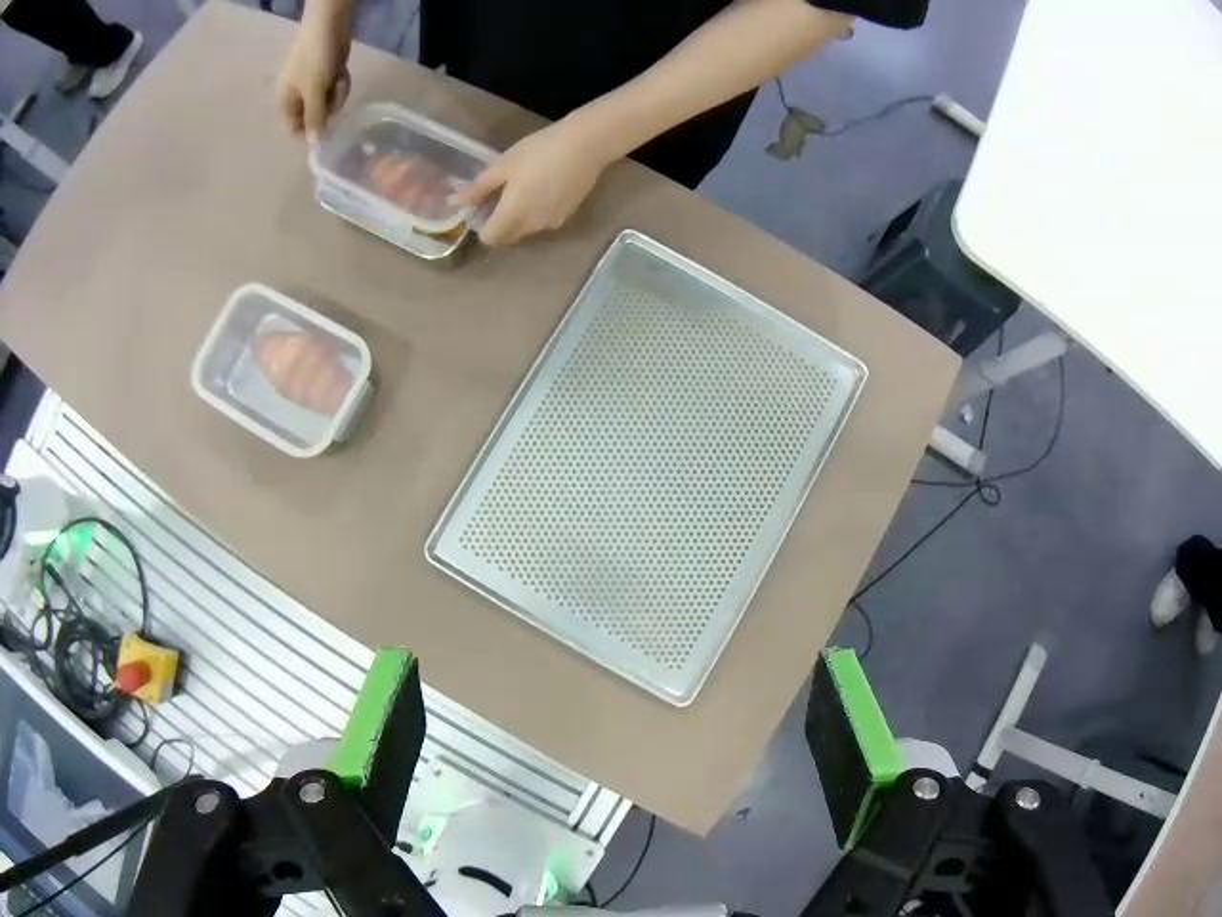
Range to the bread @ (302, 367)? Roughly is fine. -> 65 centimetres
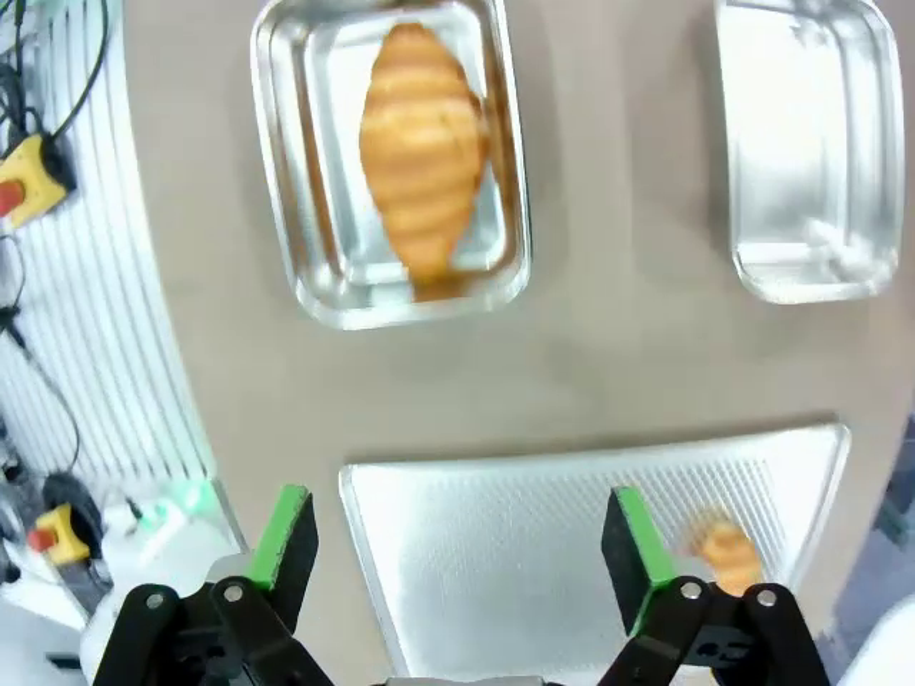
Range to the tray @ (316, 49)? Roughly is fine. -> 26 centimetres
